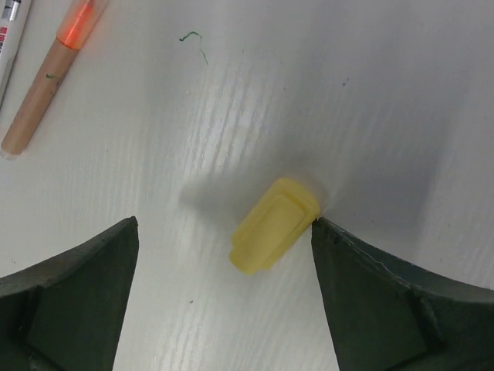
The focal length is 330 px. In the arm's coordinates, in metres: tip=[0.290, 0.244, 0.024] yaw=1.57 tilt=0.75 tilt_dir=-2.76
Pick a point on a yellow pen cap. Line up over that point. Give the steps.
Yellow pen cap: at (275, 224)
Spot straight below the gripper: (234, 214)
Gap right in the image: about 0.022 m
Gap up in the image: about 0.001 m
Image right, in the arm's axes = (cos(yaw), sin(yaw)) = (cos(1.57), sin(1.57)) = (0.001, 1.000)
Image up, in the arm's axes = (-sin(yaw), cos(yaw)) = (-1.000, 0.001)
Move = gap right * image right + gap up * image up = 0.022 * (0.001, 1.000) + 0.001 * (-1.000, 0.001) = (-0.001, 0.022) m
Target = tip + move = (0.290, 0.244) + (-0.001, 0.022) = (0.289, 0.266) m
Distance to move = sqrt((-0.001)^2 + 0.022^2) = 0.022 m
Lined up to begin with (within 0.02 m)? 0.022 >= 0.02, so no
